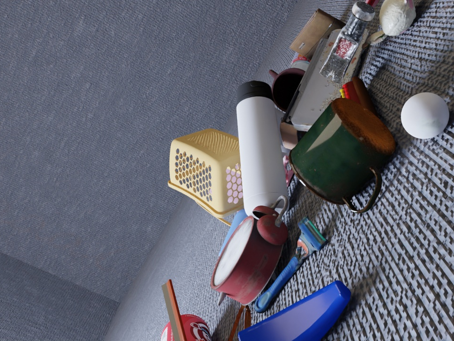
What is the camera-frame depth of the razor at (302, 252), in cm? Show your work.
Edges: (321, 233), (253, 308)
Real size across the line of sight: about 12.0 cm
Size in the image = sqrt((321 - 253)^2 + (308 - 233)^2) = 101 px
Focal length: about 430 px
Depth = focal length * real size / size in the image = 430 * 12.0 / 101 = 51.1 cm
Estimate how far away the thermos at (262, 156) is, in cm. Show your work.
Edges: (256, 80), (265, 206)
Real size across the line of sight: about 20.5 cm
Size in the image = sqrt((265 - 256)^2 + (206 - 80)^2) = 126 px
Depth = focal length * real size / size in the image = 430 * 20.5 / 126 = 70.0 cm
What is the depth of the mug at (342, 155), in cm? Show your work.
Edges: (378, 118), (316, 195)
Real size across the line of sight: about 10.2 cm
Size in the image = sqrt((378 - 316)^2 + (195 - 118)^2) = 99 px
Depth = focal length * real size / size in the image = 430 * 10.2 / 99 = 44.3 cm
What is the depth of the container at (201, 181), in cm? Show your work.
Edges: (221, 131), (221, 221)
Real size across the line of sight: about 17.6 cm
Size in the image = 221 - 131 = 90 px
Depth = focal length * real size / size in the image = 430 * 17.6 / 90 = 84.1 cm
